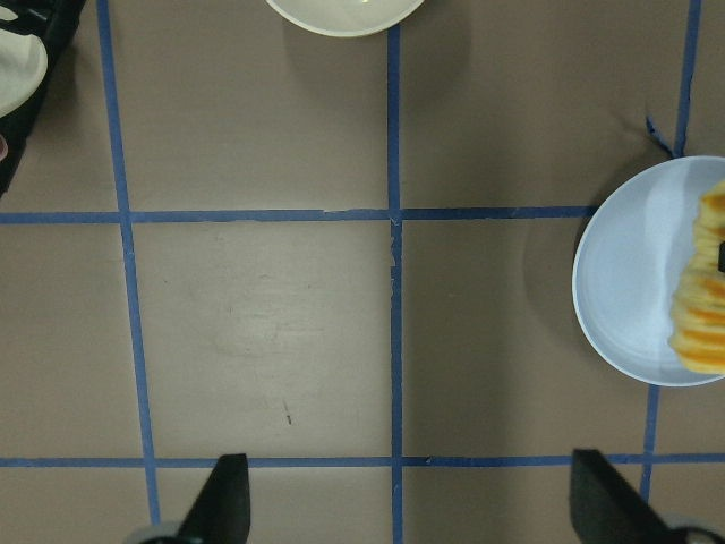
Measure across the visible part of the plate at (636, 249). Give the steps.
Actual span ≈ 18.4 cm
Edges: (647, 382), (648, 169)
Apparent span = √((648 − 647)² + (382 − 169)²) = 213 px
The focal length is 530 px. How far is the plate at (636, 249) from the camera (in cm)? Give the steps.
Depth = focal length × actual span / apparent span = 530 × 18.4 / 213 = 45.8 cm
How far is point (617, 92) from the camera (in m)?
0.438
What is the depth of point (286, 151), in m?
0.452
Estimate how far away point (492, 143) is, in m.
0.448
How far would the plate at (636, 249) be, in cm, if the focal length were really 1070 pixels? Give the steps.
Depth = focal length × actual span / apparent span = 1070 × 18.4 / 213 = 92.4 cm
